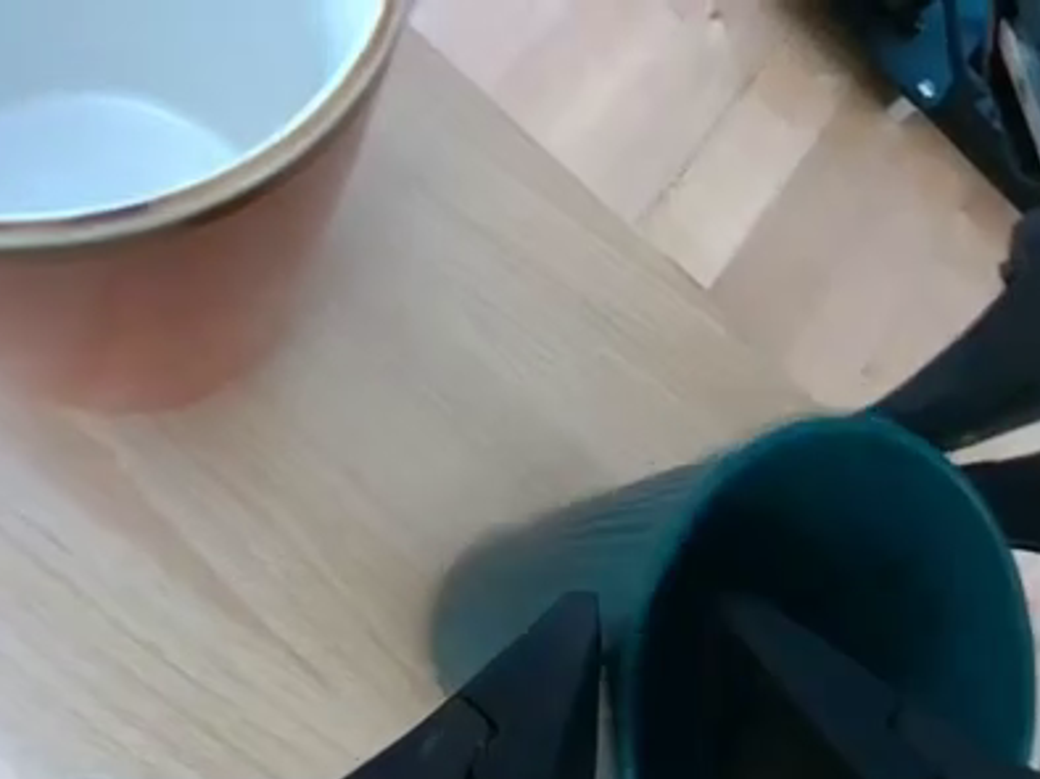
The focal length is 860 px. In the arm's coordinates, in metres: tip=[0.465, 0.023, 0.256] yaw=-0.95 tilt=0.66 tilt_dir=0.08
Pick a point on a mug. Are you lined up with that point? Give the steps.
Mug: pixel (38, 170)
Going straight down, the gripper lands at: (457, 647)
Offset right in the image ≈ -0.100 m
Offset up in the image ≈ 0.106 m
Image right, in the arm's axes = (cos(yaw), sin(yaw)) = (cos(-0.95), sin(-0.95)) = (0.582, -0.813)
Image up, in the arm's axes = (-sin(yaw), cos(yaw)) = (0.813, 0.582)
Move = offset right * image right + offset up * image up = -0.100 * (0.582, -0.813) + 0.106 * (0.813, 0.582) = (0.028, 0.143) m
Goal = tip + move = (0.465, 0.023) + (0.028, 0.143) = (0.493, 0.166) m
Distance to move = sqrt(0.028^2 + 0.143^2) = 0.146 m
Lined up (within 0.02 m)? 0.146 >= 0.02, so no
